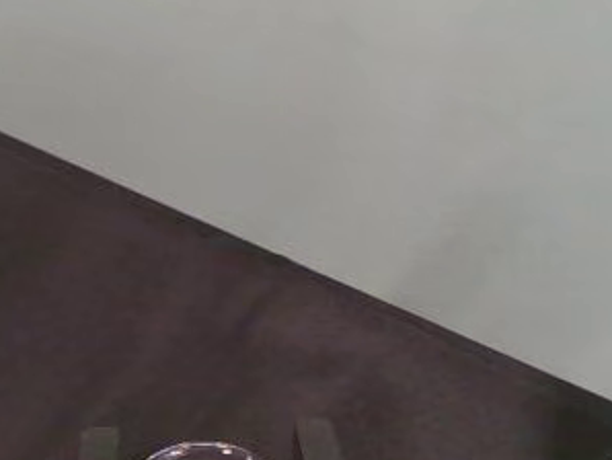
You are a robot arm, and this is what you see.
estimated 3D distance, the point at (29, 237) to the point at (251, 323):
3.4in
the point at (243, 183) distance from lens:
26.1in
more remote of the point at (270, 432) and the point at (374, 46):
the point at (374, 46)
